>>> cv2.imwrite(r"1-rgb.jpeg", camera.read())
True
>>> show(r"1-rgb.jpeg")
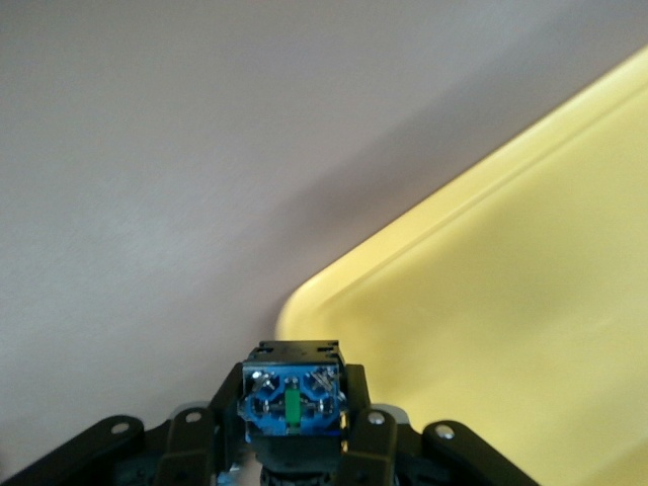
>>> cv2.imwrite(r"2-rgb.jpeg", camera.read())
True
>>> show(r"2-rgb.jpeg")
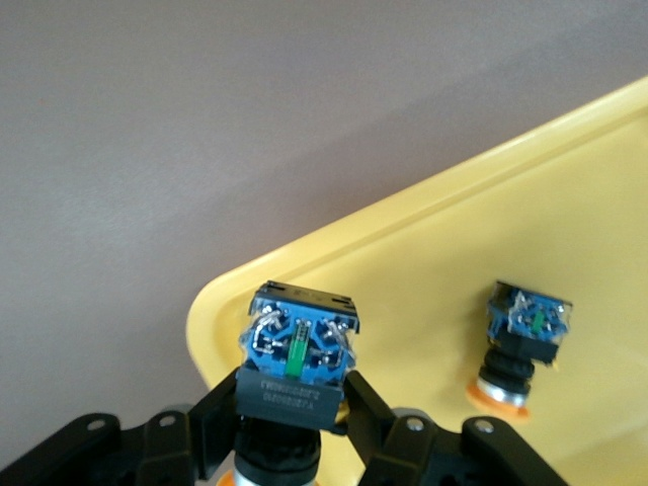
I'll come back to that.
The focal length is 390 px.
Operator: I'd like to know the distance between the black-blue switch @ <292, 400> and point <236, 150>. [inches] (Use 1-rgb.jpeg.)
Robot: Somewhere around 5.9 in.
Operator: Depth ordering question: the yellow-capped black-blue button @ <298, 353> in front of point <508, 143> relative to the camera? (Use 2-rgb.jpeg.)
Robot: yes
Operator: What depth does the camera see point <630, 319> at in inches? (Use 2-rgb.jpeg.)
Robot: It's roughly 9.9 in from the lens.
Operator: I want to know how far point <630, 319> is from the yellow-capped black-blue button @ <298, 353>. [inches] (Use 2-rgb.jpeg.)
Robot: My estimate is 9.5 in.
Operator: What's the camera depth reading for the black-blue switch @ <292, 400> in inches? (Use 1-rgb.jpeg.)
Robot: 4.8 in or so.
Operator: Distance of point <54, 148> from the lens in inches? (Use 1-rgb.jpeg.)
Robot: Maybe 8.7 in.
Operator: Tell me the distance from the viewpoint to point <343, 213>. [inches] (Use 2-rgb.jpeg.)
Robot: It's roughly 9.3 in from the lens.
